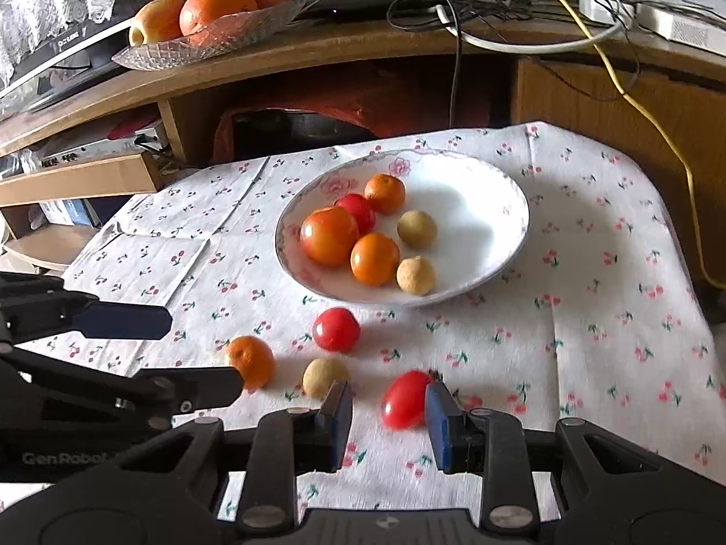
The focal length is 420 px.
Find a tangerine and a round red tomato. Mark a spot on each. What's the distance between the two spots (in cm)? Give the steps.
Tangerine: at (252, 360), depth ≈ 23.1 cm
Round red tomato: at (336, 329), depth ≈ 24.3 cm
Difference in the image plane ≈ 5.1 cm
Depth difference = 24.3 − 23.1 = 1.2 cm
Straight-line distance = √(difference in the image plane² + depth difference²) = √(5.1² + 1.2²) = 5.2 cm
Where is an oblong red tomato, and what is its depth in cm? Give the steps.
Location: (405, 400)
Edge pixels: (398, 430), (414, 370)
Size in pixels = √((414 − 398)² + (430 − 370)²) = 62 px
Physical size ≈ 3.1 cm
Depth = focal length × physical size / size in pixels = 420 × 3.1 / 62 = 21.0 cm
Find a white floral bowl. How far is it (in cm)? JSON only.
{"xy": [486, 195], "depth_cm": 31.2}
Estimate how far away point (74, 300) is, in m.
0.153
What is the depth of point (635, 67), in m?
0.307
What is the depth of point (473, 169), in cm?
32.4
